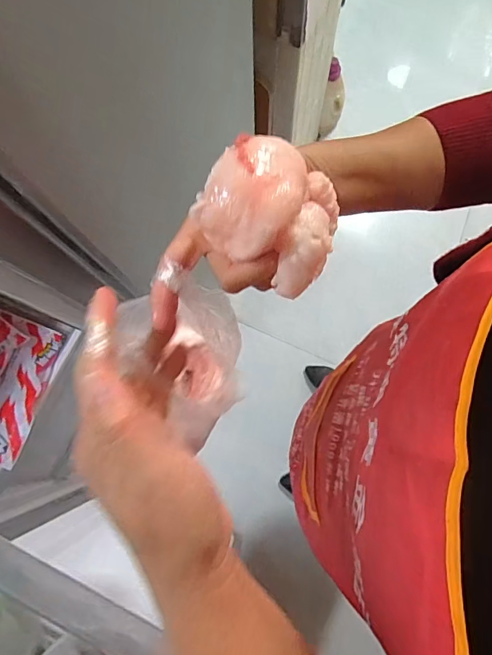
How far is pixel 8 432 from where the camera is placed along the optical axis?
2.647 feet

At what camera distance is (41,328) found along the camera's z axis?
84.4 cm

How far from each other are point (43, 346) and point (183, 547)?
708mm

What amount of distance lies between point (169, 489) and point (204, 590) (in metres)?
0.048

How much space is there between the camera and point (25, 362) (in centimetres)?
83.0

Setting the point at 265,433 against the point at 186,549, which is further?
the point at 265,433

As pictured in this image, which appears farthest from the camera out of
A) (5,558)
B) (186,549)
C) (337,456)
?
(5,558)

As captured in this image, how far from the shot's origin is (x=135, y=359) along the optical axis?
260 mm

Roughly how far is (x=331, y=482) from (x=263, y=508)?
107.2 centimetres

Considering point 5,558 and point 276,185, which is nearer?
point 276,185

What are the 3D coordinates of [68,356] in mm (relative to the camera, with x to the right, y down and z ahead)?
(-323, 37, 852)

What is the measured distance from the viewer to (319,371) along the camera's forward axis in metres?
1.442

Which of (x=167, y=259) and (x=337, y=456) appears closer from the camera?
(x=167, y=259)

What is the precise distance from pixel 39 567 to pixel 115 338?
0.394 meters

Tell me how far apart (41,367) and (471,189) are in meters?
0.747

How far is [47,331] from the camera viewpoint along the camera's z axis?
839mm

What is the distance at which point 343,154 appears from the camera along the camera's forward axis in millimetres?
299

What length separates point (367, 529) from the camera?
275 millimetres

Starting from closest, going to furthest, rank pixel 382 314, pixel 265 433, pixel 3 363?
pixel 3 363 → pixel 382 314 → pixel 265 433

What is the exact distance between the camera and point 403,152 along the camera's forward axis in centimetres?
30.0

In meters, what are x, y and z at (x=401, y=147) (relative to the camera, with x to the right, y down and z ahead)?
(0.119, -0.139, 0.300)

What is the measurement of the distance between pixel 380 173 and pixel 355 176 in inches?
0.78

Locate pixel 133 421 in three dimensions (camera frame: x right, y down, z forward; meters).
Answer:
(-0.048, 0.038, 0.208)
